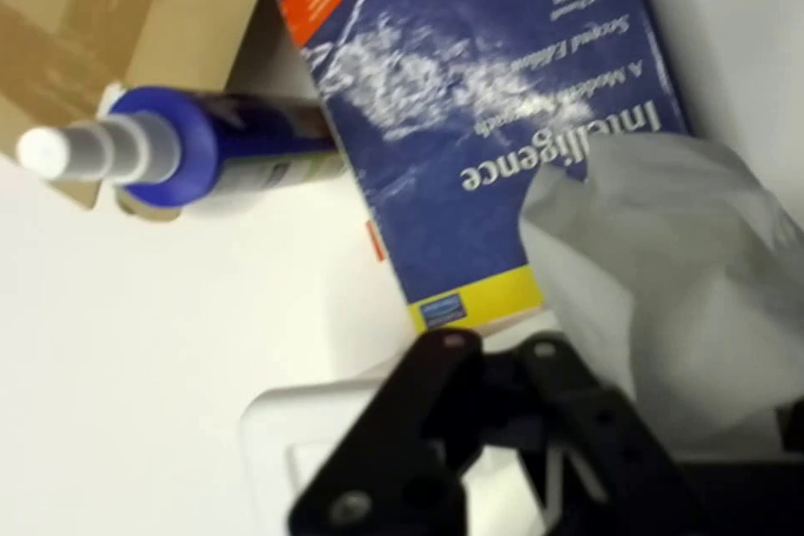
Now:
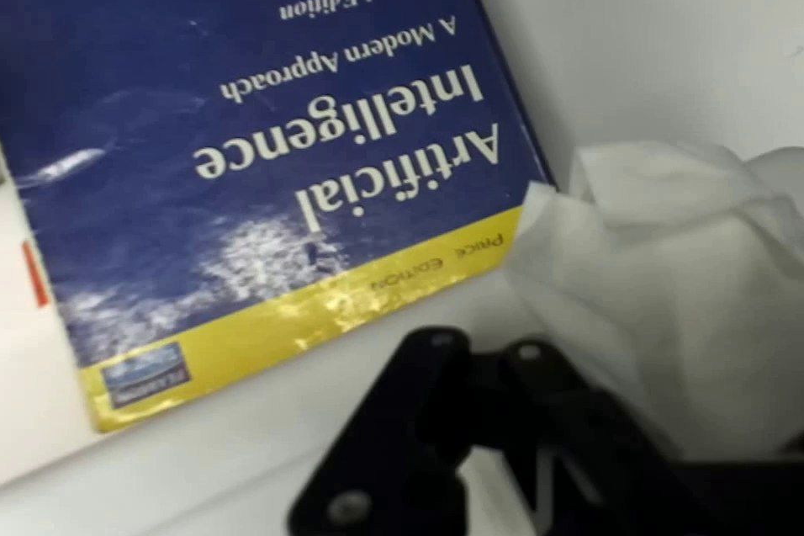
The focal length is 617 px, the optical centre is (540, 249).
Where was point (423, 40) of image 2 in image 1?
[617, 75]
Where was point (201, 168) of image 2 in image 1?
[466, 179]
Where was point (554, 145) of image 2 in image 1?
[725, 132]
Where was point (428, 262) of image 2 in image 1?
hidden
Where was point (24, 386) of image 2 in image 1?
[369, 293]
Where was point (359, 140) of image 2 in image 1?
[568, 157]
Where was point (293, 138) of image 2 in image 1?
[524, 157]
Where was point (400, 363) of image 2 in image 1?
on the gripper
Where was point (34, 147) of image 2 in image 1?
[371, 167]
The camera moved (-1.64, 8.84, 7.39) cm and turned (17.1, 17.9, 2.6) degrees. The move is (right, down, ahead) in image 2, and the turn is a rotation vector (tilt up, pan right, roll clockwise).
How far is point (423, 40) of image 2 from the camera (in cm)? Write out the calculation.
Same point in image 1: (617, 75)
Lens distortion: small
Corrected for the turn = (617, 75) rotated by (-17.1, -17.9, -2.6) degrees = (418, 265)
Shift in y = 265 - 40 = 225 px
Pixels from centre = 265 - 249 = 16 px
Depth = (focal length * move down - pixels from centre * move ahead) / shift = (617 * 8.84 - 16 * 7.39) / 225 = (5454.28 - 118.24) / 225 = 5336.04 / 225 = 23.7 cm
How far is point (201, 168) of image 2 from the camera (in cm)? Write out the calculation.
Same point in image 1: (466, 179)
Lens distortion: small
Corrected for the turn = (466, 179) rotated by (-17.1, -17.9, -2.6) degrees = (253, 377)
Shift in y = 377 - 168 = 209 px
Pixels from centre = 377 - 249 = 128 px
Depth = (focal length * move down - pixels from centre * move ahead) / shift = (617 * 8.84 - 128 * 7.39) / 209 = (5454.28 - 945.92) / 209 = 4508.36 / 209 = 21.6 cm
